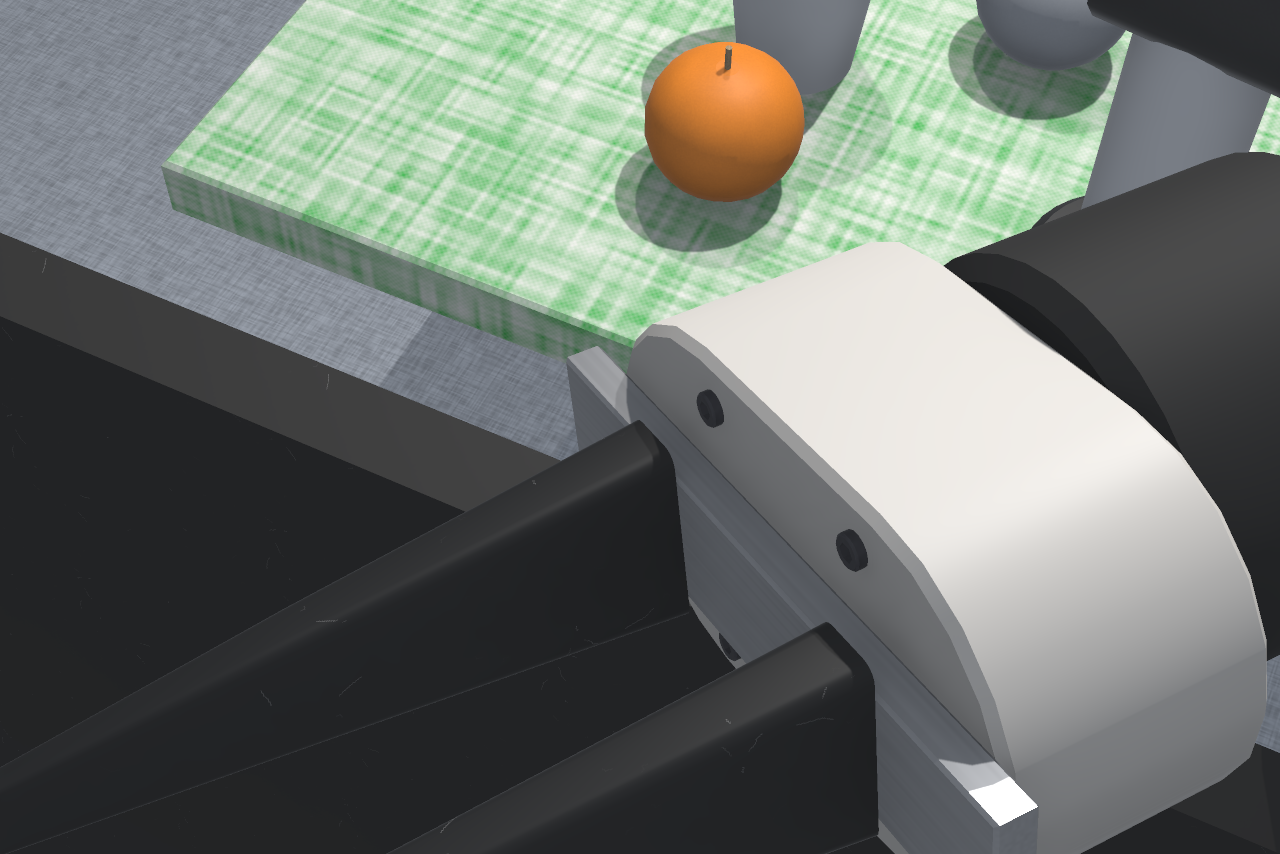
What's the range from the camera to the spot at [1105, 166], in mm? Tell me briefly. Around 645mm.
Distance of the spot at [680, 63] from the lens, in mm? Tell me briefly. That's 728mm.
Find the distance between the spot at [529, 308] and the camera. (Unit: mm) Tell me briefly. It's roughly 727mm from the lens.
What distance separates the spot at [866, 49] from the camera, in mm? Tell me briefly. Roughly 811mm.
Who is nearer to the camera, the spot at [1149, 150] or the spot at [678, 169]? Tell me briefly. the spot at [1149, 150]
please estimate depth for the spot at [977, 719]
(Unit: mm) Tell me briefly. 210mm, roughly.
